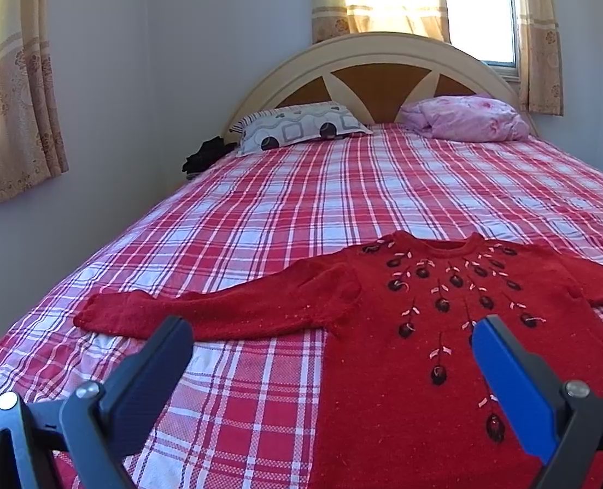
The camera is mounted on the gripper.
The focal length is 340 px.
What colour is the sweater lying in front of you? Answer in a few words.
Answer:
Red
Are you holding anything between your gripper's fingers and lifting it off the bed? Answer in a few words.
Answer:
No, nothing is lifted.
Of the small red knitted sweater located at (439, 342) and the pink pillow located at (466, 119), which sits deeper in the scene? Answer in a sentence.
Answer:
Comparing the small red knitted sweater located at (439, 342) with the pink pillow located at (466, 119), the object at greater depth is the pink pillow.
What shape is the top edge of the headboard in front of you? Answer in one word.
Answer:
Arched
